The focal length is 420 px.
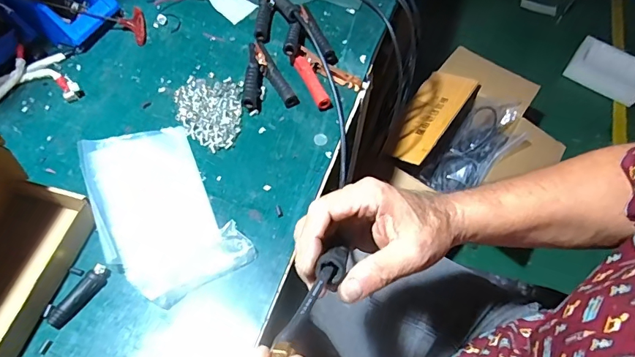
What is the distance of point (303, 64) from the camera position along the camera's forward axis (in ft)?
2.289

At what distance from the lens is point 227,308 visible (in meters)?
0.524

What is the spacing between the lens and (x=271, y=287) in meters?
0.534

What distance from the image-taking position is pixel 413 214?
326 mm

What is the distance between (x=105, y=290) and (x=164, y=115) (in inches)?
10.70

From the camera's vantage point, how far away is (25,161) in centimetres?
60.3

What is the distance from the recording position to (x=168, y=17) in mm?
769

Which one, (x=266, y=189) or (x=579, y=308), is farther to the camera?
(x=266, y=189)

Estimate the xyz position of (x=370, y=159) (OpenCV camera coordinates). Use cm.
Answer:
(14.8, -5.2, 118.2)

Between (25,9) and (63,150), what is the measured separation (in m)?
0.260

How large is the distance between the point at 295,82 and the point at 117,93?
28.8cm

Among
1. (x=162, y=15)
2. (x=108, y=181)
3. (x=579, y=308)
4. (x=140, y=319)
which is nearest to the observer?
(x=579, y=308)

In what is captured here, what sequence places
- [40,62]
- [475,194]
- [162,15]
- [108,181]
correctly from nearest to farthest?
[475,194], [108,181], [40,62], [162,15]

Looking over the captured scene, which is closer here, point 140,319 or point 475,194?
point 475,194

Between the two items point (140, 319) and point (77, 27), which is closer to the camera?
point (140, 319)

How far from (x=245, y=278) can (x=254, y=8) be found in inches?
19.55

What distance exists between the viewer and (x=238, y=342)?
0.510m

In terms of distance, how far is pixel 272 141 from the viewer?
647mm

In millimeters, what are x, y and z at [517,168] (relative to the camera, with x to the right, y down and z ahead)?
(612, -30, 1294)

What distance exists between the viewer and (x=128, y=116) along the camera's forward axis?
0.659 meters

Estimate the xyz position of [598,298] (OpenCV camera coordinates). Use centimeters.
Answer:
(17.9, 7.6, 27.0)

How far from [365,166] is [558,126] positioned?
1.108 meters

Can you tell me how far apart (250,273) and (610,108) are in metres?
1.911
